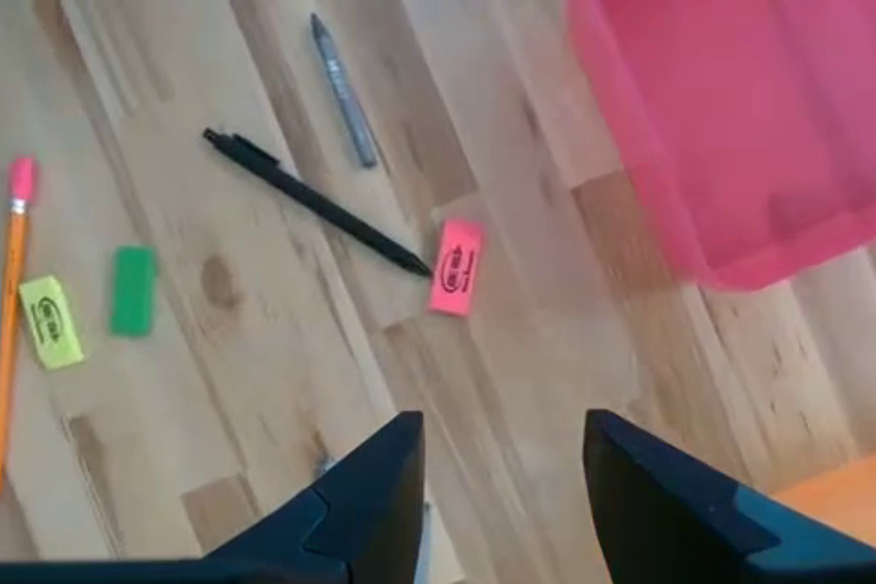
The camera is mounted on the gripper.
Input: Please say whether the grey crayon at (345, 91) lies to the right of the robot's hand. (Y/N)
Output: N
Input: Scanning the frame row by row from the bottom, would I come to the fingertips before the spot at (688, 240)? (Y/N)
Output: Y.
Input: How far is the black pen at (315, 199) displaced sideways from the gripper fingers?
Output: From here, 9 centimeters left.
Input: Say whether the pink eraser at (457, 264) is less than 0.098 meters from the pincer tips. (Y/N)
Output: N
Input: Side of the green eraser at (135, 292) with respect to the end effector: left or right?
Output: For the green eraser at (135, 292), it's left.
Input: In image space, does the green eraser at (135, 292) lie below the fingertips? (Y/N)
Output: N.
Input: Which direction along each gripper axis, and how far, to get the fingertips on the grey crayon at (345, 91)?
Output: Measured from the fingertips in gripper coordinates, the grey crayon at (345, 91) lies 7 centimeters left, 6 centimeters up and 25 centimeters forward.
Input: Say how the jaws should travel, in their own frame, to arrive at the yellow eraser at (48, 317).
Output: The gripper should go 24 centimeters left, 5 centimeters down and 21 centimeters forward.
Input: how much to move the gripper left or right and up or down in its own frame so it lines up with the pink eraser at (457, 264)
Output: In the gripper's frame, pointing the fingers straight at the pink eraser at (457, 264) calls for a shift of 1 centimeter left and 2 centimeters down.
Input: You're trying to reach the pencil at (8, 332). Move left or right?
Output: From what I can see, left.
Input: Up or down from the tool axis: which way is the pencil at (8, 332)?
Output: For pointing at the pencil at (8, 332), the required vertical shift in the gripper's frame is down.
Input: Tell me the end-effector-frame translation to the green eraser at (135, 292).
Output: Using the gripper's own axes, the move from the fingertips to the green eraser at (135, 292) is 19 centimeters left, 4 centimeters down and 22 centimeters forward.
